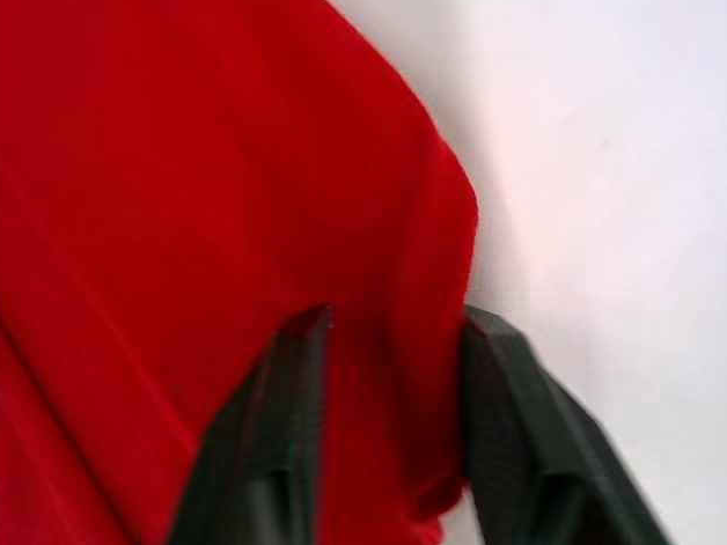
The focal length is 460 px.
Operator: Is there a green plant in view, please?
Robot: No, there isn't.
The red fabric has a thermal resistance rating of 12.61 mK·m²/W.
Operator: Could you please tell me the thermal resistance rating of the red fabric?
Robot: 12.61 mK·m²/W
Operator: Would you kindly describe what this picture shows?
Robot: A blurry close-up shows red fabric with a few folds lying against a plain white surface, with two dark gripper fingers at the bottom edge.
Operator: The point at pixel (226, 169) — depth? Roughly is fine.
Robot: It's about 10 centimeters away.
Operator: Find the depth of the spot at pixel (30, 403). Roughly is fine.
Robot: The depth is 12 centimeters.
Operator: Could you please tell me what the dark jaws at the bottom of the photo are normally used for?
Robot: They are normally used for gripping and holding objects.
